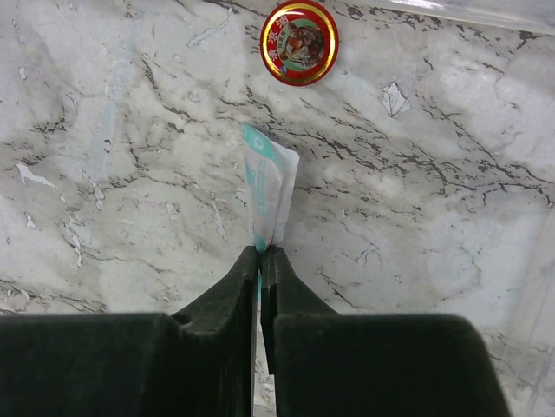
In camera coordinates, pixel (103,351) has a depth of 3.2 centimeters.
Pixel (222,82) lies at roughly 12.4 centimeters from the camera.
The direct distance between pixel (68,30) and pixel (222,82) works out to 5.9 centimeters.
From the camera's viewpoint, the farther of pixel (449,67) and pixel (121,138) is pixel (121,138).
Pixel (331,126) is at a depth of 12.6 centimeters.
